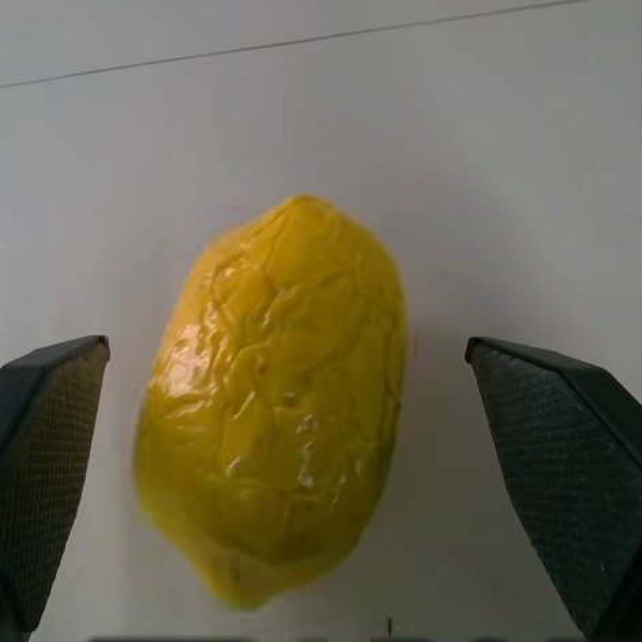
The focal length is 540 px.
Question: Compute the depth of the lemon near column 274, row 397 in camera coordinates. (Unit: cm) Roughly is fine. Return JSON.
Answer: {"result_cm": 8}

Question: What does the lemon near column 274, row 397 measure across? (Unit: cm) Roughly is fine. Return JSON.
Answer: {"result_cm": 4}

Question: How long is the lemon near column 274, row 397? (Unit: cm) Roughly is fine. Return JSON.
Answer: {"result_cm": 7}

